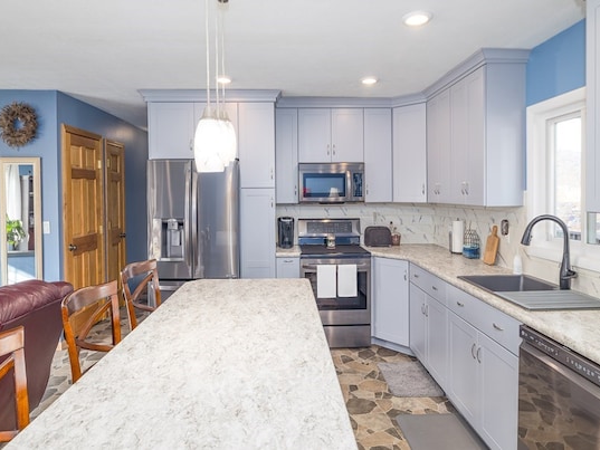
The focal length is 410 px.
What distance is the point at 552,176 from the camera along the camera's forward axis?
8.99 feet

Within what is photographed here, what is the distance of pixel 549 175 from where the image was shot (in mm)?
2751

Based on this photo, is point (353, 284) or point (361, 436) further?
point (353, 284)

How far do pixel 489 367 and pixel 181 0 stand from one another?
8.29 ft

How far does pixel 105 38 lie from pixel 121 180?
318 centimetres

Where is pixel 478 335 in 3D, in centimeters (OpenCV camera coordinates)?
(102, 63, 236)

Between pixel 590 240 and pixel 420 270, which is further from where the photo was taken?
pixel 420 270

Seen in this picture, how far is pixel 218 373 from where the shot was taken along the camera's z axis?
122 cm

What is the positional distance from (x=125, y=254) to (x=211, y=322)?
4388mm

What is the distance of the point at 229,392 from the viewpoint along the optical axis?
1096 millimetres

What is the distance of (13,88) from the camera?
3.69m

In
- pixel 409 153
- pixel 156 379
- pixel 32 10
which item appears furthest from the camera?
pixel 409 153

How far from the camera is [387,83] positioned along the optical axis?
364 cm

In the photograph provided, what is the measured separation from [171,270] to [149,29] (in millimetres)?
1974

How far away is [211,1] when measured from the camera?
2.07 metres

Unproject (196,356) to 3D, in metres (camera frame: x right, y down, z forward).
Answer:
(-0.35, 0.44, 1.34)

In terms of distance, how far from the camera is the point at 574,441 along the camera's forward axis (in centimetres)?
160

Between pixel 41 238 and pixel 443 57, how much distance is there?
3.84 metres

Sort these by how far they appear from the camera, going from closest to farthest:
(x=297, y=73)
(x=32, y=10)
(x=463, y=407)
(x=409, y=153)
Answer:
1. (x=32, y=10)
2. (x=463, y=407)
3. (x=297, y=73)
4. (x=409, y=153)

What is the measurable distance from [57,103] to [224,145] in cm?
301

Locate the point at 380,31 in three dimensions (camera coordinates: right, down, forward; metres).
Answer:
(0.49, -1.18, 2.51)

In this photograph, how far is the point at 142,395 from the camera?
3.52ft
